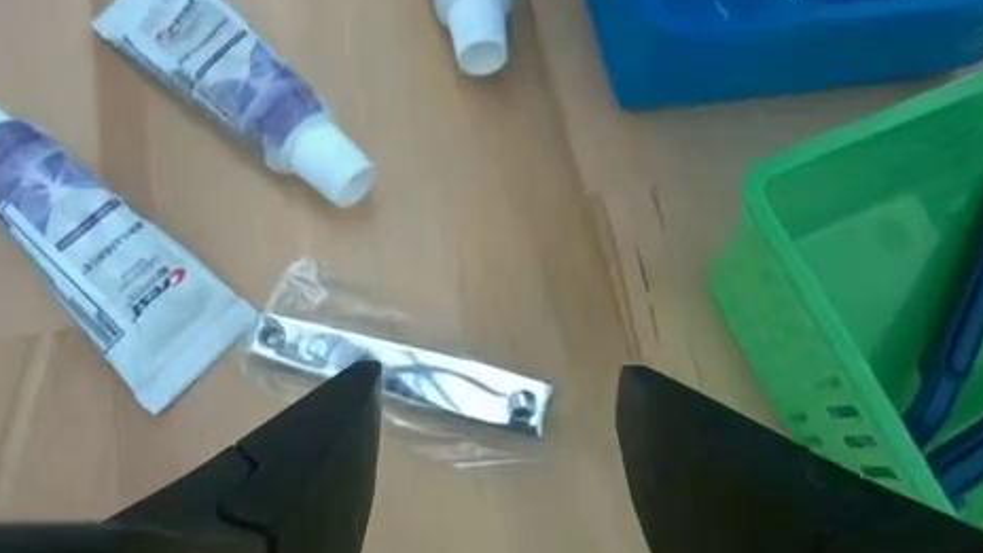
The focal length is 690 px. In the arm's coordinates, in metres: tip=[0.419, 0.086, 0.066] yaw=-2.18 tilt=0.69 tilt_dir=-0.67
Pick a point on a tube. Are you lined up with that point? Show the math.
Tube: at (159, 312)
Where the gripper would land if lowered vertically: (474, 435)
Offset right in the picture ≈ -0.082 m
Offset up in the picture ≈ 0.030 m
Picture right, in the arm's axes = (cos(yaw), sin(yaw)) = (cos(-2.18), sin(-2.18)) = (-0.572, -0.820)
Picture up, in the arm's axes = (-sin(yaw), cos(yaw)) = (0.820, -0.572)
Move = offset right × picture right + offset up × picture up = -0.082 × (-0.572, -0.820) + 0.030 × (0.820, -0.572) = (0.072, 0.050) m
New position = tip + move = (0.419, 0.086) + (0.072, 0.050) = (0.491, 0.136) m
Length of the move = √(0.072² + 0.050²) = 0.088 m
Lined up (within 0.02 m)? 0.088 ≥ 0.02, so no
